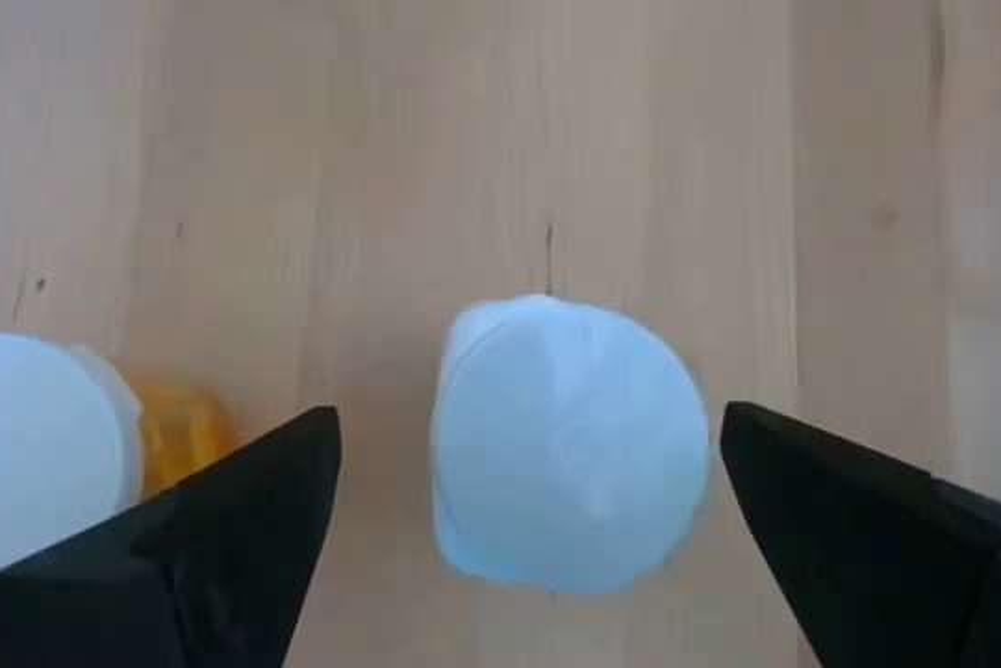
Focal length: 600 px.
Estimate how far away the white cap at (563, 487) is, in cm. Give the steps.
Physical size ≈ 3.8 cm
Endpoints: (548, 586), (592, 306)
Size in pixels = √((592 - 548)² + (586 - 306)²) = 283 px
Distance from the camera = focal length × physical size / size in pixels = 600 × 3.8 / 283 = 8.1 cm
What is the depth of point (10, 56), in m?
0.167
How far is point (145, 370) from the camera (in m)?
0.158
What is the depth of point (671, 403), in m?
0.083
